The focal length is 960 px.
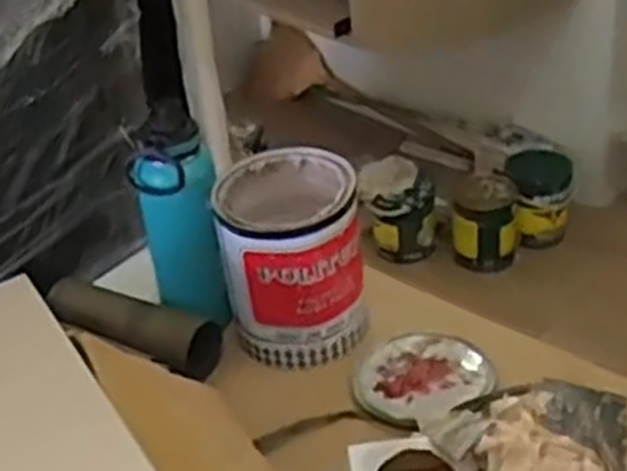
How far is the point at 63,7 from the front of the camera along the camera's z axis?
1072mm

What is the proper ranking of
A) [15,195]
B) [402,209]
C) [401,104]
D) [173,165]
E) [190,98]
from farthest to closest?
[401,104]
[402,209]
[190,98]
[15,195]
[173,165]

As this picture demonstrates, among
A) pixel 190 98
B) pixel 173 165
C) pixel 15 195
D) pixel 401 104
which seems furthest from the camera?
pixel 401 104

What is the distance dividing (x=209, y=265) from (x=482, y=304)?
1492 millimetres

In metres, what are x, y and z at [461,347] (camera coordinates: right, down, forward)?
(0.168, 0.127, 1.089)

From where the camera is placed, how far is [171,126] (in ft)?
3.352

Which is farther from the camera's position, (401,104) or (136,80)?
(401,104)

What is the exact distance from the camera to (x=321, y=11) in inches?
94.38

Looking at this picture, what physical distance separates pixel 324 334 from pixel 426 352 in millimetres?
122

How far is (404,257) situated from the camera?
7.946 ft

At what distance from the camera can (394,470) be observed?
36.29 inches

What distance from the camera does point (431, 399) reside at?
40.24 inches

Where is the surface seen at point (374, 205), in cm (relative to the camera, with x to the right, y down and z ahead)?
(14.9, -7.4, 236.3)

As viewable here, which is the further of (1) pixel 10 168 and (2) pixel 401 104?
(2) pixel 401 104

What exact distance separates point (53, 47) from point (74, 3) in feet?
0.181

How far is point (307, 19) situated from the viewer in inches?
98.52

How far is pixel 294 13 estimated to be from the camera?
255.2cm

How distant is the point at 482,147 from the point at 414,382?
1833 millimetres

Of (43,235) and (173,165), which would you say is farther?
(43,235)

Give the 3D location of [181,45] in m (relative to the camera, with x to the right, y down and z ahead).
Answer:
(-0.171, -0.245, 1.242)

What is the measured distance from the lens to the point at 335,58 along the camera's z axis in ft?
9.515

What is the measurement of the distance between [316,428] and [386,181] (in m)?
1.385

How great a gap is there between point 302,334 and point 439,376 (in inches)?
6.25
